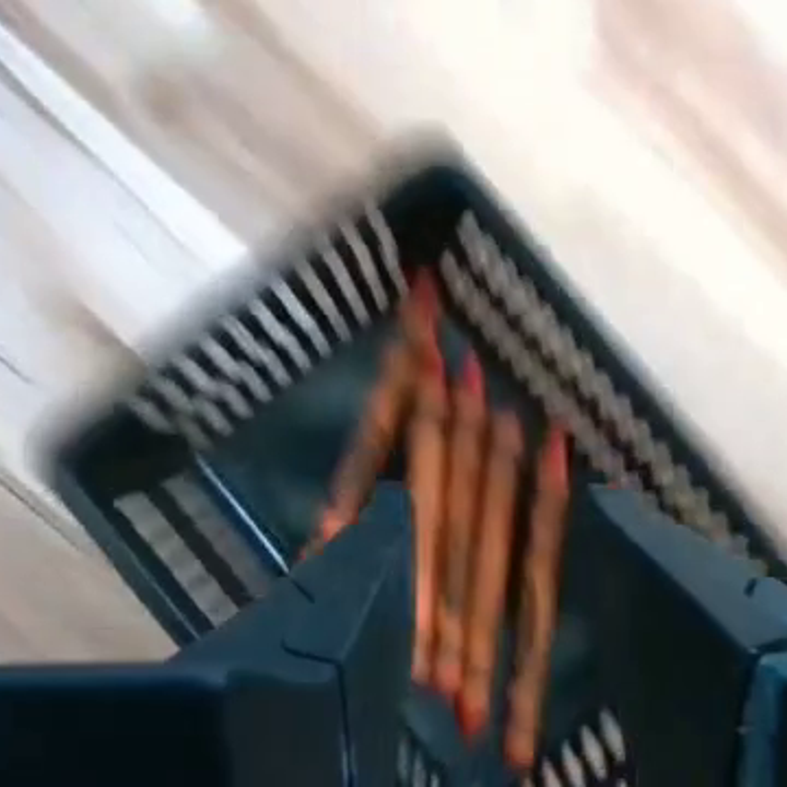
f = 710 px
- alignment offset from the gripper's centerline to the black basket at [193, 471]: Move the gripper 8 centimetres left and 3 centimetres down.
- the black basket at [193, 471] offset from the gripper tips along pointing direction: 8 centimetres.
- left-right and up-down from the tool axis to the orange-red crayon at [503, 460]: Right 1 centimetre, then down 3 centimetres.
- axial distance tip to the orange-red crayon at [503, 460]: 8 centimetres.
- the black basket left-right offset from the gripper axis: Left 8 centimetres.
